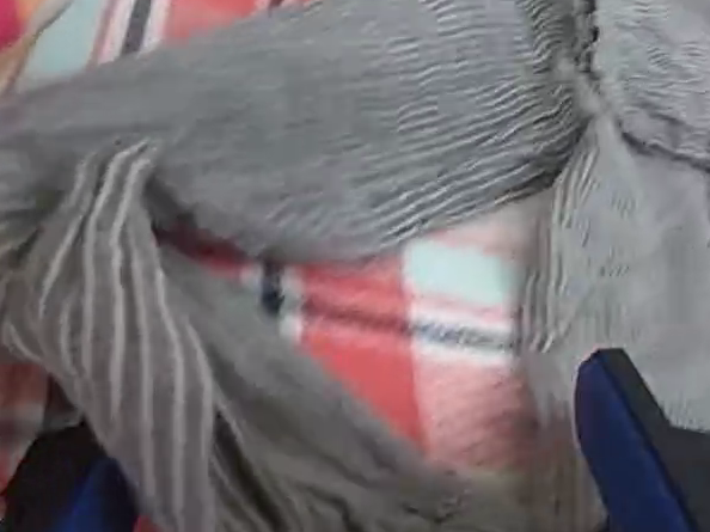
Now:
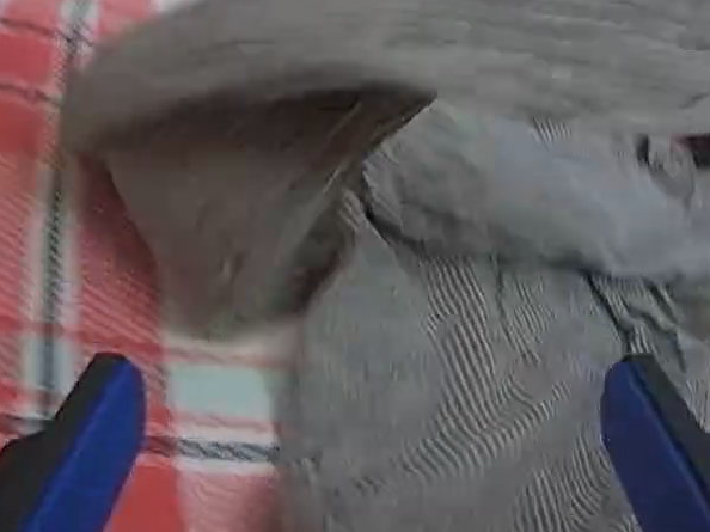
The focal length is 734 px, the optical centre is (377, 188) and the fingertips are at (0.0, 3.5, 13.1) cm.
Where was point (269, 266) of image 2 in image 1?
[503, 147]
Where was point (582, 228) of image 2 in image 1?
out of view
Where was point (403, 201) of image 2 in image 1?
[628, 99]
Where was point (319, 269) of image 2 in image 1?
[556, 154]
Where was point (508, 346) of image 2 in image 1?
out of view
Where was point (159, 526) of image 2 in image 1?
[394, 421]
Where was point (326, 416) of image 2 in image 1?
[566, 305]
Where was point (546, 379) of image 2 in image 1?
out of view
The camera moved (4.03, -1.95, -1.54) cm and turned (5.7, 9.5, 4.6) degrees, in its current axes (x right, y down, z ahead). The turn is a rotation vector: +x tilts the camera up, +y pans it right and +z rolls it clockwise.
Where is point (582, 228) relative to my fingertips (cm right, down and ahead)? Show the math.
In image 1: out of view, so can't triangulate
Depth ≈ 37.1 cm
Right of the camera ≈ 10.7 cm
Down from the camera ≈ 2.1 cm
From the fingertips = (right, down, depth) - fingertips = (10.7, 2.1, 37.1) - (0.0, 3.5, 13.1) = (10.7, -1.4, 24.0) cm
Is that point where the fingertips would close? no
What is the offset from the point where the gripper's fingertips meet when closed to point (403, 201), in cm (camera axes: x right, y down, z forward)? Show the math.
In image 1: (628, 99)
Lens distortion: too large to triangulate
Depth ≈ 32.7 cm
Right of the camera = (x - centre x) × depth / focal length = (403 - 377) × 32.7 / 734 = 1.2 cm
Down from the camera = (y - centre y) × depth / focal length = (201 - 188) × 32.7 / 734 = 0.6 cm
From the fingertips = (right, down, depth) - fingertips = (1.2, 0.6, 32.7) - (0.0, 3.5, 13.1) = (1.2, -2.9, 19.6) cm
Is that point where the fingertips would close? no
